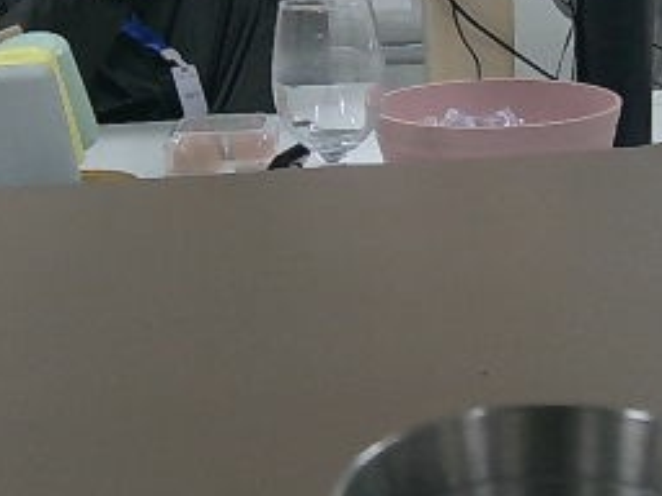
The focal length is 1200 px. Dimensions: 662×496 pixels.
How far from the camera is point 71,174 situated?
0.804 meters

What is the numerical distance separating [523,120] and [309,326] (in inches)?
22.06

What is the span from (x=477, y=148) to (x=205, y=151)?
0.289m

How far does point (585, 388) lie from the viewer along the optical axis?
0.414m

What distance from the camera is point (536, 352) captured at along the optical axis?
445 mm

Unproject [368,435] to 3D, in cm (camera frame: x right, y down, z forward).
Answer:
(1.2, 6.0, 39.4)

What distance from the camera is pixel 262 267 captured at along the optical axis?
21.96 inches

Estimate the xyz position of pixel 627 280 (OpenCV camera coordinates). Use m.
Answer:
(0.128, 0.014, 0.514)

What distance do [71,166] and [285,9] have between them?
17.7 centimetres

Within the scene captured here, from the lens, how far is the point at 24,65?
798 millimetres

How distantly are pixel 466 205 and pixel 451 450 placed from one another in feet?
1.645

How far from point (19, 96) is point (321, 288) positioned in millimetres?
336

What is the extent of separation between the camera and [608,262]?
1.762 ft

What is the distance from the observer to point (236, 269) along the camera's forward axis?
556 millimetres

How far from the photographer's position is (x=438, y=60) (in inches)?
51.60

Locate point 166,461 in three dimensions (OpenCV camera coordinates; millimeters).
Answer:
(-51, 67, 386)

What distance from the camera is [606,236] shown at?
1.882ft
